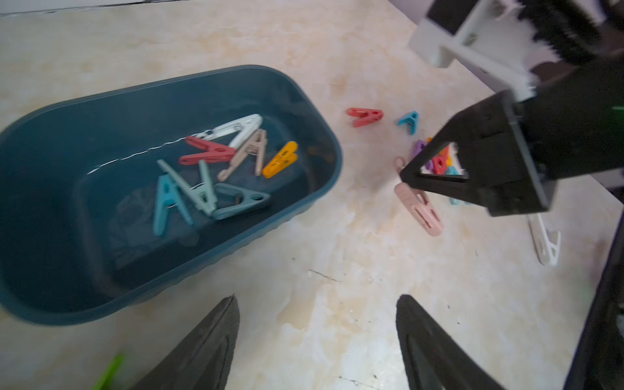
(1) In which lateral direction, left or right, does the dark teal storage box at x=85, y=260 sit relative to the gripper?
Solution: left
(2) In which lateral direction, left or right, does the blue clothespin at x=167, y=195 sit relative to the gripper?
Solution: left
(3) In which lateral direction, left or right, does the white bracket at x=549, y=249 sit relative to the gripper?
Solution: right
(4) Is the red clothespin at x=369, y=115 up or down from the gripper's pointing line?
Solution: up
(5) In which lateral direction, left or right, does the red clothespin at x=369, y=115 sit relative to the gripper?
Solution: right
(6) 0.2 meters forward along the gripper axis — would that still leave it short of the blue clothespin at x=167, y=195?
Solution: no
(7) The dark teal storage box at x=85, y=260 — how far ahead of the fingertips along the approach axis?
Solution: around 2.8 inches
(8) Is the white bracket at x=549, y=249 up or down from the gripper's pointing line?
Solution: down
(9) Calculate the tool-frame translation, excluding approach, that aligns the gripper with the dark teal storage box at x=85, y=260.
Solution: left by 7.3 inches / down by 1.7 inches
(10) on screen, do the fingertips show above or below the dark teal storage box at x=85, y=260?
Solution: below
